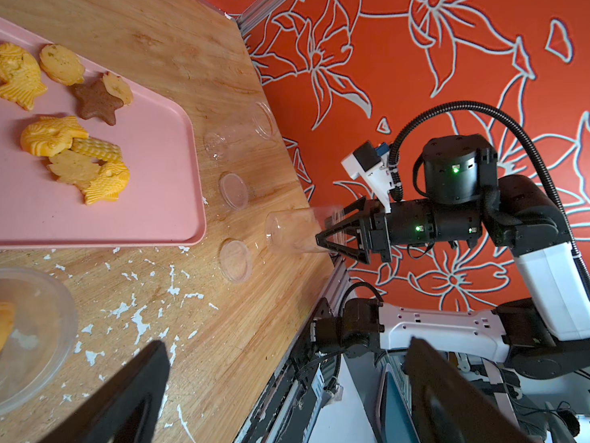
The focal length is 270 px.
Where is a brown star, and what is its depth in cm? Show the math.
Location: (99, 104)
Edge pixels: (93, 116), (102, 81)
Size in pixels = sqrt((102 - 93)**2 + (116 - 81)**2) = 36 px
Actual size ~ 4.5 cm
Depth = focal length * actual size / size in pixels = 270 * 4.5 / 36 = 33.8 cm
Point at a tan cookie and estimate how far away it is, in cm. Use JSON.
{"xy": [61, 65], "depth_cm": 30.1}
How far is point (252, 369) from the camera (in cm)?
41.0
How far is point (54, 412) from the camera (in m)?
0.22
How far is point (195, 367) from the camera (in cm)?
33.6
